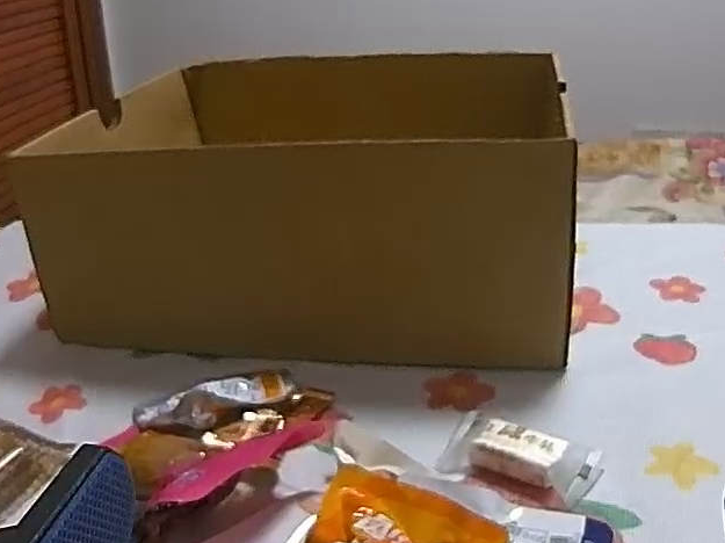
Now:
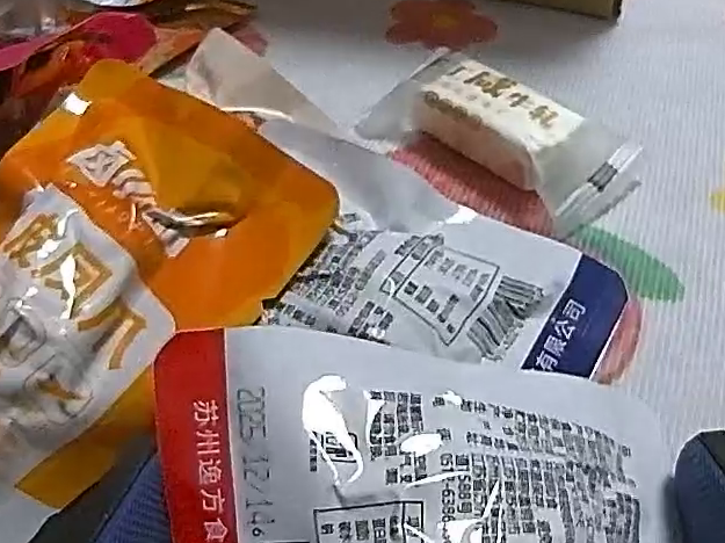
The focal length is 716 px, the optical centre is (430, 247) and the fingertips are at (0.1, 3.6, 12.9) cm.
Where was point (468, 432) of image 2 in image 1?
out of view
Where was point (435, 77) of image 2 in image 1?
[479, 433]
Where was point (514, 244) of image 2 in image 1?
[551, 519]
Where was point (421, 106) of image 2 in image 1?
[475, 451]
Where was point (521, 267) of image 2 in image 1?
[558, 529]
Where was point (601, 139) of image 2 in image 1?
[579, 451]
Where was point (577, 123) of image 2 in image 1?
[564, 446]
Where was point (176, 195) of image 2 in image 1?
[423, 541]
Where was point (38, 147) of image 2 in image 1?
[326, 520]
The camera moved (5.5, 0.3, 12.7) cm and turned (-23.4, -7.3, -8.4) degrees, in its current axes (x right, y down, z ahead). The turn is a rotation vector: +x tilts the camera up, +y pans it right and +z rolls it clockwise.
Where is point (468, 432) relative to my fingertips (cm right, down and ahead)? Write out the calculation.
In image 1: out of view, so can't triangulate
Depth by eye ≈ 10.1 cm
Right of the camera = (x - centre x) · depth / focal length = (468 - 430) · 10.1 / 716 = 0.5 cm
Down from the camera = (y - centre y) · depth / focal length = (432 - 247) · 10.1 / 716 = 2.6 cm
Offset = (right, down, depth) - fingertips = (0.5, 2.6, 10.1) - (0.1, 3.6, 12.9) = (0.4, -1.0, -2.8) cm
Between the fingers? maybe
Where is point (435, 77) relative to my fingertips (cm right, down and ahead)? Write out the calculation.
In image 1: (479, 433)
Lens distortion: small
Corrected for the turn = (479, 433) rotated by (23.4, 7.3, 8.4) degrees = (565, 149)
Shift in x = 565 - 435 = 130 px
Pixels from centre = 565 - 430 = 135 px
Depth = (focal length · move right - pixels from centre · move ahead) / shift = (716 · 5.5 - 135 · 12.7) / 130 = (3938 - 1714.5) / 130 = 2223.5 / 130 = 17.1 cm
Right of the camera = (x - centre x) · depth / focal length = (435 - 430) · 17.1 / 716 = 0.1 cm
Down from the camera = (y - centre y) · depth / focal length = (77 - 247) · 17.1 / 716 = -4.1 cm
Offset = (right, down, depth) - fingertips = (0.1, -4.1, 17.1) - (0.1, 3.6, 12.9) = (0.0, -7.7, 4.2) cm
Between the fingers? no
